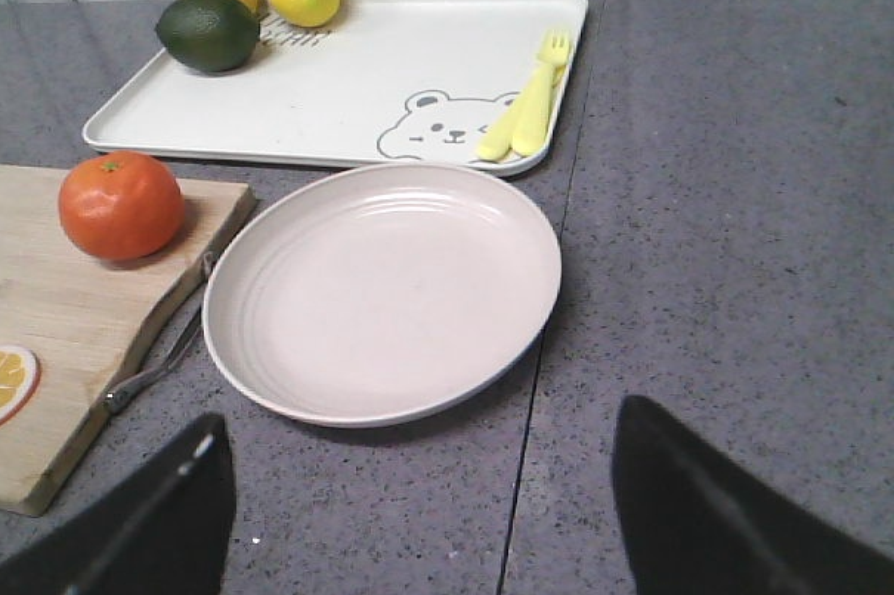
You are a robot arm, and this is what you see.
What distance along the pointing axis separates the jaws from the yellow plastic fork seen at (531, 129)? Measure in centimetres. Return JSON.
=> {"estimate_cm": 40.4}
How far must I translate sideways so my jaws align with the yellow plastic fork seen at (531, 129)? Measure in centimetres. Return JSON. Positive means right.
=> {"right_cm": 7.3}
